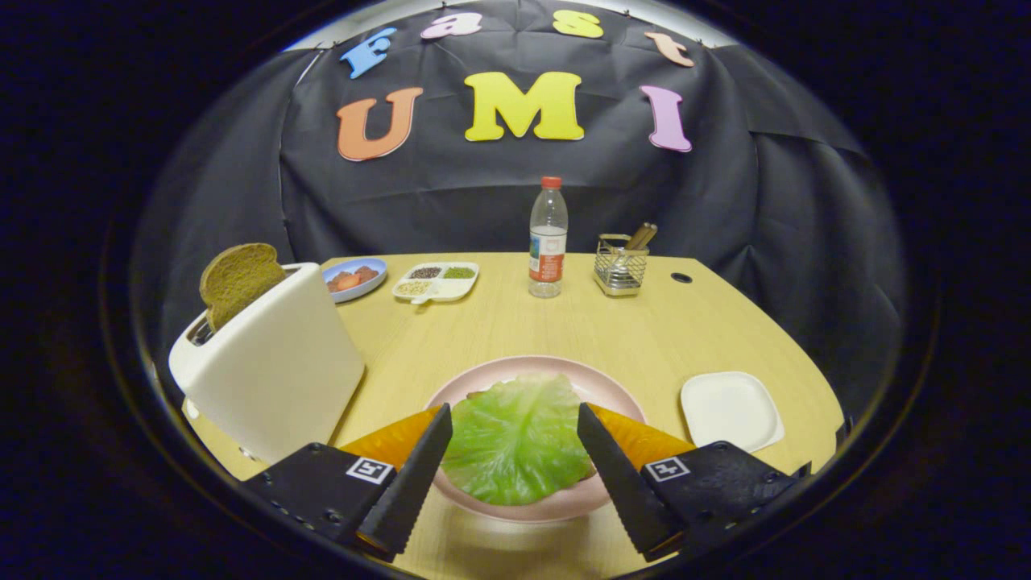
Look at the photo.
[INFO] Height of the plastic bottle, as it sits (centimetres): 22.7
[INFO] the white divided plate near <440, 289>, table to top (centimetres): 1.8
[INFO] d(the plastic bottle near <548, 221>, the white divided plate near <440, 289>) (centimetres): 24.1
